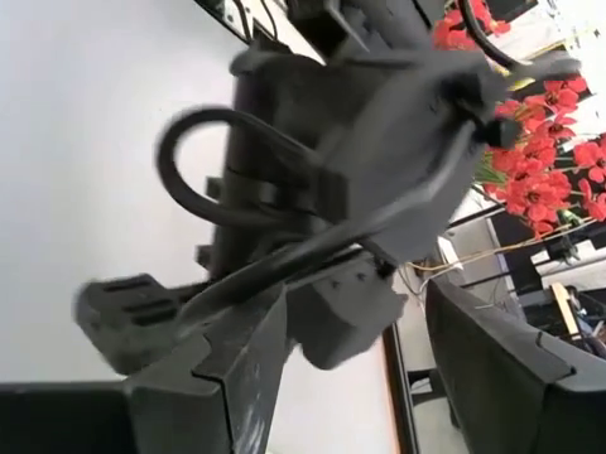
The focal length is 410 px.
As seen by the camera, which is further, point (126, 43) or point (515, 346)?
point (126, 43)

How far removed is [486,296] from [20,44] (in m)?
3.592

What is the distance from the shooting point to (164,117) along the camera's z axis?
42.7 centimetres

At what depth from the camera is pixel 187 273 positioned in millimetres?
377

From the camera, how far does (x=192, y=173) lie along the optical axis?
427 mm

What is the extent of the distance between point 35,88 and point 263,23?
1.284 ft

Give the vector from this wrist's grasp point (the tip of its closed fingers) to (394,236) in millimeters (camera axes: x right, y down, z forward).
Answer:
(18, -16, 35)

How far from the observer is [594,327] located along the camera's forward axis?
2.909m

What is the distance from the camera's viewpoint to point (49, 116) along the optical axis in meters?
0.330

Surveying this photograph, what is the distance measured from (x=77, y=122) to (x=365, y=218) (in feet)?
1.015

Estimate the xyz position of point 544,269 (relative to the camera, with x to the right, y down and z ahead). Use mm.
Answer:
(1844, 323, 3040)

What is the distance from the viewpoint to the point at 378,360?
568mm

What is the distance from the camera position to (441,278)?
322.5cm

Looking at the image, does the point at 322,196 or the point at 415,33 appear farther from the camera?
the point at 415,33

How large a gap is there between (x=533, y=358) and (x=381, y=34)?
6.76 inches

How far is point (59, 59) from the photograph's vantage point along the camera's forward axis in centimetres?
35.6

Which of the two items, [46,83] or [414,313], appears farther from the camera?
[414,313]

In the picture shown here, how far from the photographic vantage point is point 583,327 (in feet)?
8.804

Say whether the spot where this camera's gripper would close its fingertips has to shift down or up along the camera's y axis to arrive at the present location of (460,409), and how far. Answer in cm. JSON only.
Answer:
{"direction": "down", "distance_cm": 1.9}

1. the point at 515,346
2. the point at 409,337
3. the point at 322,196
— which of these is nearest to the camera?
the point at 515,346

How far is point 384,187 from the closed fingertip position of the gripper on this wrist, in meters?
0.045

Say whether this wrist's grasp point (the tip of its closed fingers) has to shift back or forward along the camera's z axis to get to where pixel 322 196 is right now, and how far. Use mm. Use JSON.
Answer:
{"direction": "forward", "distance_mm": 27}

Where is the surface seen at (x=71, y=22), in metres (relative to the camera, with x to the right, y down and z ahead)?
(-0.210, -0.187, 0.379)

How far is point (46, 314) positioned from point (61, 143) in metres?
0.137

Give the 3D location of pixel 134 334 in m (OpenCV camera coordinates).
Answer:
(-0.069, 0.045, 0.171)

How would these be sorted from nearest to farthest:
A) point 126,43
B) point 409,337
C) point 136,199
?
point 136,199 < point 126,43 < point 409,337

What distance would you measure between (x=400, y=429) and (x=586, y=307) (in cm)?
324.5
